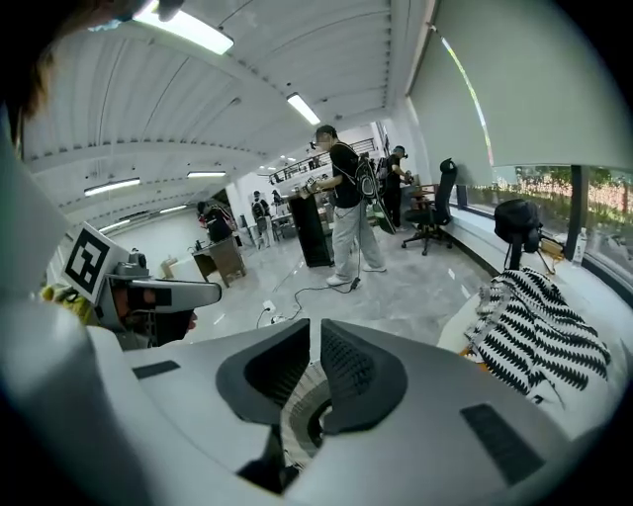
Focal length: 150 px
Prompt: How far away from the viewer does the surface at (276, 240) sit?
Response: around 470.8 centimetres

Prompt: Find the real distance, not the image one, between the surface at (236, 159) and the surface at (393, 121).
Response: around 438.9 centimetres

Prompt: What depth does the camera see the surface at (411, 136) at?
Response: around 213.6 centimetres

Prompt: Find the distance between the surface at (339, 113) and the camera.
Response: around 278.4 centimetres

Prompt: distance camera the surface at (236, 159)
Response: around 376.7 centimetres

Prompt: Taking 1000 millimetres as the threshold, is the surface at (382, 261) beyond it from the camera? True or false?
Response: true

